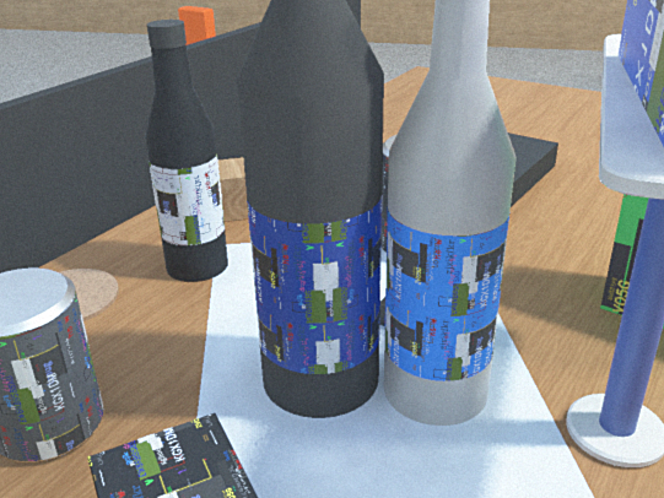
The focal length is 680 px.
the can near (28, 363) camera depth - 41.3 centimetres.
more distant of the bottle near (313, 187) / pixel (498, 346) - Pixel (498, 346).
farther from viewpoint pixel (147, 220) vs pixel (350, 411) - Pixel (147, 220).
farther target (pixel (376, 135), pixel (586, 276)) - Pixel (586, 276).
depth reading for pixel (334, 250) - 41.8 centimetres.
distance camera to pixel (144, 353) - 55.0 centimetres.
